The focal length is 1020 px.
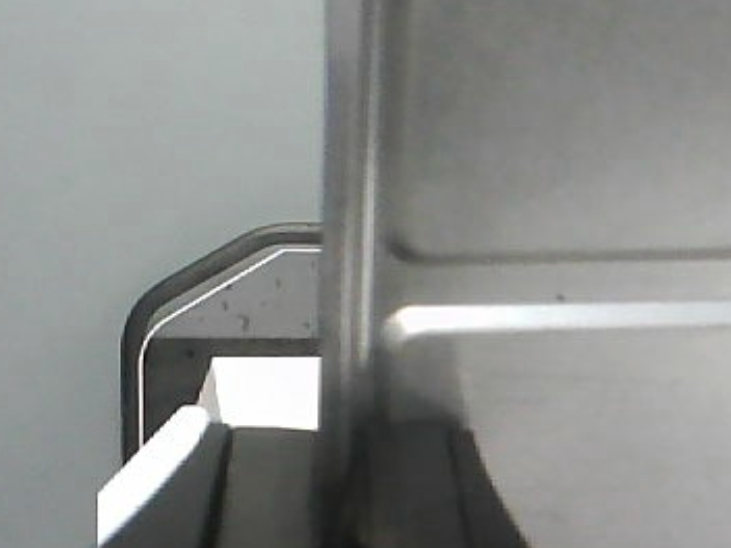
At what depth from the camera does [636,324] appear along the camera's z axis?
0.414ft

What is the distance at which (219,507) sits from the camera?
0.339 feet

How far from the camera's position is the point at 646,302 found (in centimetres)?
12.5

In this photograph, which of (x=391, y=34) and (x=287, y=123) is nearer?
(x=391, y=34)

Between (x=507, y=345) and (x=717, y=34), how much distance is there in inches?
1.65

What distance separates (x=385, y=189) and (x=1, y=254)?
2.700 feet

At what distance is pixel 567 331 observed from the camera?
12.5 cm

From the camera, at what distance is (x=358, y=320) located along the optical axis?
4.57 inches

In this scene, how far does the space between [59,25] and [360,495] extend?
81.9cm

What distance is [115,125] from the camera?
2.858 feet

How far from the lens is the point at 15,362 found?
92.4 centimetres

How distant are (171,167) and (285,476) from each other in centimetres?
80.1

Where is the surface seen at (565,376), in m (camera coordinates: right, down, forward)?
(0.025, 0.013, 0.128)

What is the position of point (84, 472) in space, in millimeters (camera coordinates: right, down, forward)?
(-271, 191, 980)

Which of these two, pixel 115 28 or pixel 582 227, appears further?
pixel 115 28

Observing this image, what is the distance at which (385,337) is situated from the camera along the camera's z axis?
11.9 centimetres

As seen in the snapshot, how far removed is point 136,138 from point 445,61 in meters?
0.792

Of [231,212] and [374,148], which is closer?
[374,148]

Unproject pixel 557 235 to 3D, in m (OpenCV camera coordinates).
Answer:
(0.022, -0.005, 0.121)

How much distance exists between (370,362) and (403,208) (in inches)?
0.71

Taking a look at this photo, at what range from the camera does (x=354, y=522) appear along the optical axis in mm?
105
